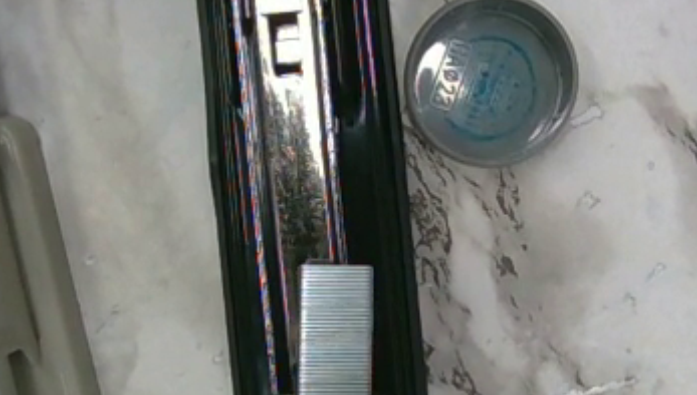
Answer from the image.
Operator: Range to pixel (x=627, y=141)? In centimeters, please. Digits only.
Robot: 18.0
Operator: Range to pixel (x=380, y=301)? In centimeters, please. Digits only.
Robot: 16.0
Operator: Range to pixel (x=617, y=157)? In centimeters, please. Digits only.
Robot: 18.0
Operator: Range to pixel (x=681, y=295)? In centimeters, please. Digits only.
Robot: 18.0
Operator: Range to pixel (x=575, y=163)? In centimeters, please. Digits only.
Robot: 18.1
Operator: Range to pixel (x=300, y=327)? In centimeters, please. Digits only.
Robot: 15.2
